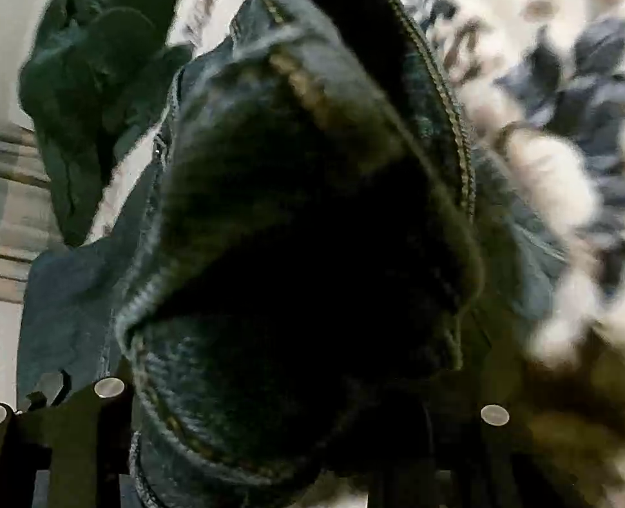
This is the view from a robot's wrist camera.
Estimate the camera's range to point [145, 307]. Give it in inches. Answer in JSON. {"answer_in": 2.7}
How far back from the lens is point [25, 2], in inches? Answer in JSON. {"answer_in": 51.1}
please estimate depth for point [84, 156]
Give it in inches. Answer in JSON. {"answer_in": 46.0}
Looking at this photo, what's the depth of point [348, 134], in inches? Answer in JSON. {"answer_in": 2.5}
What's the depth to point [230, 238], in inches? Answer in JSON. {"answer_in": 2.5}
